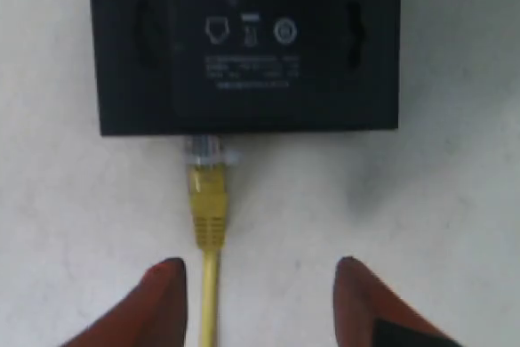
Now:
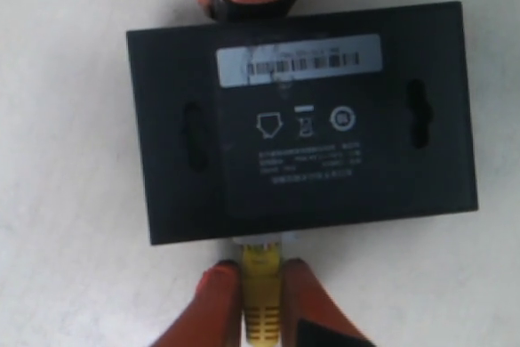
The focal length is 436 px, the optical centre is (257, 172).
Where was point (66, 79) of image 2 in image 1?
out of view
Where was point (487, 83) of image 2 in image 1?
[434, 2]
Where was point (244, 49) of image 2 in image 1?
out of view
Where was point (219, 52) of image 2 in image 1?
out of view
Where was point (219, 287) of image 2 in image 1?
on the gripper
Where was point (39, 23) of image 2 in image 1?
out of view
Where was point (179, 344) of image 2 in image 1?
on the gripper
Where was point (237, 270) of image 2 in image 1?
on the gripper
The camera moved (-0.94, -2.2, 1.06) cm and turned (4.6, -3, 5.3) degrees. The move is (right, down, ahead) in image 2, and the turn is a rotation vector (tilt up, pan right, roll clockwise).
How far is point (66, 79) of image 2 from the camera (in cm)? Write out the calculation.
Match in image 1: out of view, so can't triangulate
Estimated depth ≈ 12.7 cm
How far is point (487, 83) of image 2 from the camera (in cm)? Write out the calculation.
Match in image 1: (434, 2)
Lens distortion: small
Corrected for the turn = (434, 2) rotated by (-4.6, 3, -5.3) degrees = (441, 22)
Disparity in y = 22 - 83 = -61 px
Pixels from centre = 22 - 172 = -150 px
Depth = (focal length * move down - pixels from centre * move ahead) / disparity = (436 * (-2.2) - (-150) * 1.06) / (-61) = (-959.2 - (-159)) / (-61) = -800.2 / (-61) = 13.1 cm
